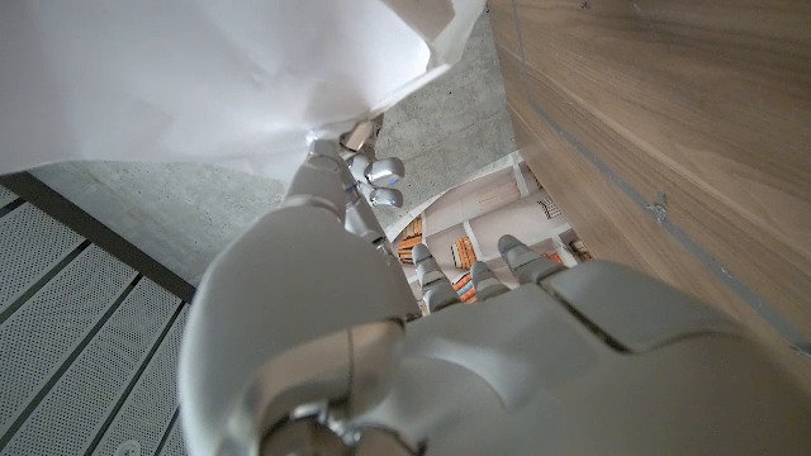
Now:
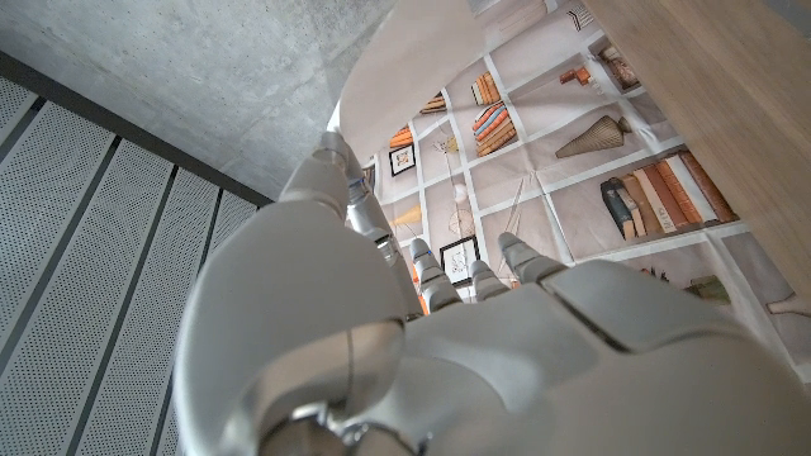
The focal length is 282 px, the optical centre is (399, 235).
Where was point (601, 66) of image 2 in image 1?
[572, 256]
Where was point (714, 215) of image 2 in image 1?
out of view
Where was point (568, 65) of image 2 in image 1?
[541, 247]
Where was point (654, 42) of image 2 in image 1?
[620, 259]
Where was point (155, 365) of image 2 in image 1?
out of view
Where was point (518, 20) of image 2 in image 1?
[495, 197]
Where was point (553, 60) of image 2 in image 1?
[526, 239]
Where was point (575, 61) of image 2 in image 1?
[548, 246]
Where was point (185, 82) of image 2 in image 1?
[176, 202]
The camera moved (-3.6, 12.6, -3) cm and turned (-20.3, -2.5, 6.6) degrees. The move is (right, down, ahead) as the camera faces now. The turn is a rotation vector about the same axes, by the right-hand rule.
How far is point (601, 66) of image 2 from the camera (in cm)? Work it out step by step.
Match in image 1: (572, 256)
Lens distortion: small, but non-square pixels can throw off triangulation
Estimated depth ~ 66.3 cm
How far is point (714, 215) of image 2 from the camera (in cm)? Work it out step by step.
Match in image 1: out of view, so can't triangulate
Estimated depth ~ 44.8 cm
